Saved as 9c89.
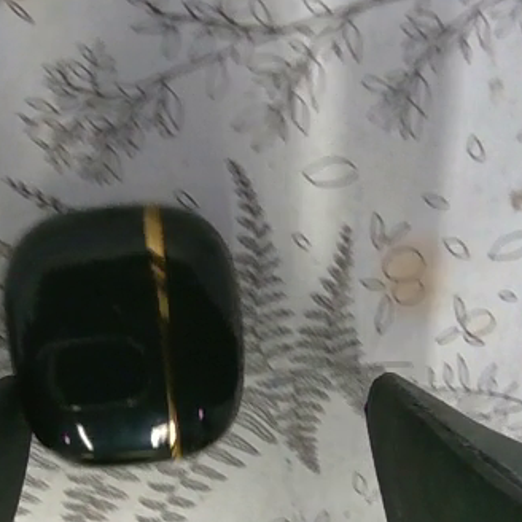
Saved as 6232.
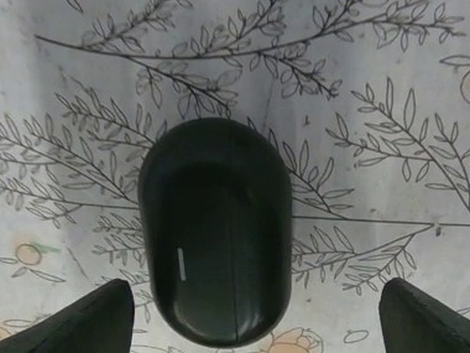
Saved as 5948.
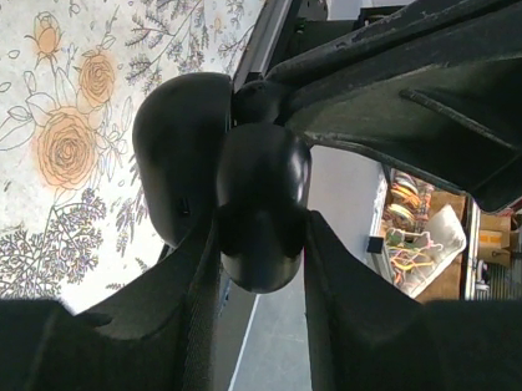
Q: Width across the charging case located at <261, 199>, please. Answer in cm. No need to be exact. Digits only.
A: 2
